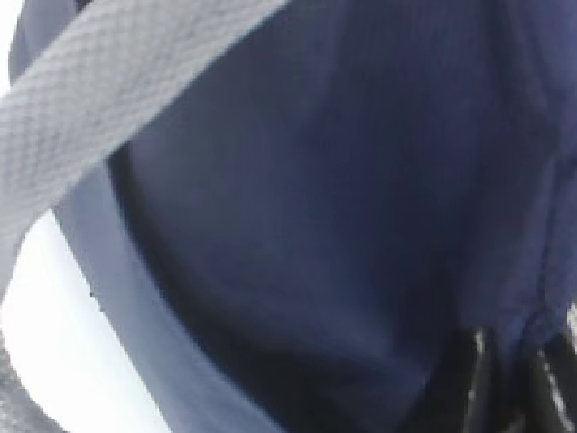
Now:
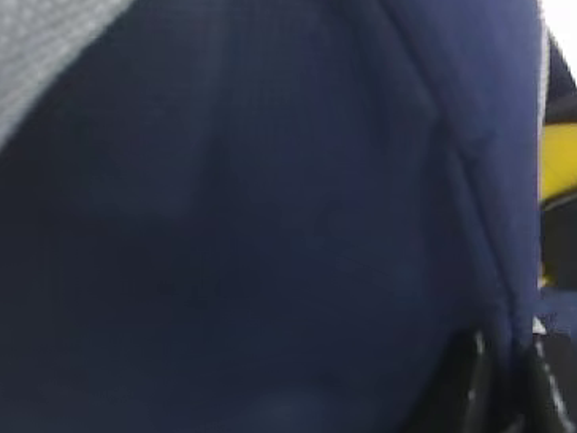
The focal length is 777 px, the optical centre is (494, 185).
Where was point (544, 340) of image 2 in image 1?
on the gripper
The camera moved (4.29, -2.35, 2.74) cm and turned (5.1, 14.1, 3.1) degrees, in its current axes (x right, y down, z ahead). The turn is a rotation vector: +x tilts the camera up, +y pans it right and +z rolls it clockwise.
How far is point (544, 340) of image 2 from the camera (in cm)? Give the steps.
In image 1: it moves with the camera, so can't triangulate
Depth by eye ≈ 11.1 cm
